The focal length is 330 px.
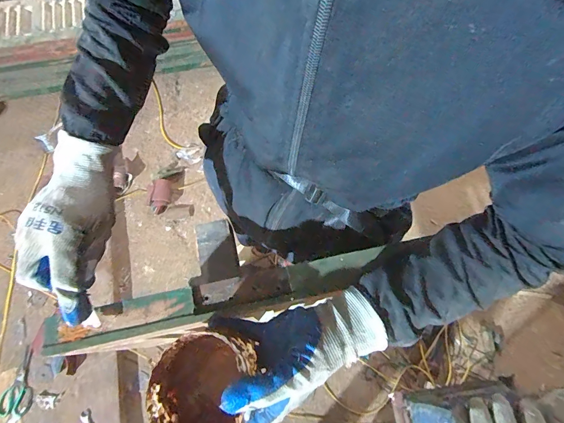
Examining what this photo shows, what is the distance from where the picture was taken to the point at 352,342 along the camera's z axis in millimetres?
278

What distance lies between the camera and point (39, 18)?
1330mm

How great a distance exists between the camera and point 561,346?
48.06 inches

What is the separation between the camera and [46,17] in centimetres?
133.2

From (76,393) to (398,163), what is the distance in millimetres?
1424

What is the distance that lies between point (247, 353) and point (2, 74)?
5.888 ft

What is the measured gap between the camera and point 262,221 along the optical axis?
41.4 centimetres

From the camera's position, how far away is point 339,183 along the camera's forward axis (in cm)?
27.5

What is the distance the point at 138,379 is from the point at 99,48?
123.2 centimetres

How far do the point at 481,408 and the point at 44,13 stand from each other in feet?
6.159

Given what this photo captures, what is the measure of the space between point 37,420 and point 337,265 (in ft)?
4.626

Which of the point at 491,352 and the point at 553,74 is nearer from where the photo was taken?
the point at 553,74

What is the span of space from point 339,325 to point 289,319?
0.184 feet

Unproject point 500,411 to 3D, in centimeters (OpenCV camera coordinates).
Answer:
(24.2, 22.2, 36.7)

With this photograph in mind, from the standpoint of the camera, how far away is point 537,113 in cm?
19.6

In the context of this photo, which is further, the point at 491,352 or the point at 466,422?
the point at 491,352

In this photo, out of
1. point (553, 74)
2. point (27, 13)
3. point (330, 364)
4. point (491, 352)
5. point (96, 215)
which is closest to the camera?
point (553, 74)

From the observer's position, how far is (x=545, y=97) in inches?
7.37

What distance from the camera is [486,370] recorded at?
3.812ft

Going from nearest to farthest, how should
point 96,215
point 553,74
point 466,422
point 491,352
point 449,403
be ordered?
point 553,74 → point 96,215 → point 466,422 → point 449,403 → point 491,352

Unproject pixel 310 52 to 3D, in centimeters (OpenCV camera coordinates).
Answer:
(1.5, -8.4, 17.1)

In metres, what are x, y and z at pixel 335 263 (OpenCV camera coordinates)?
(0.056, 0.054, 0.342)

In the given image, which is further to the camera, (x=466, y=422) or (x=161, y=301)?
(x=466, y=422)
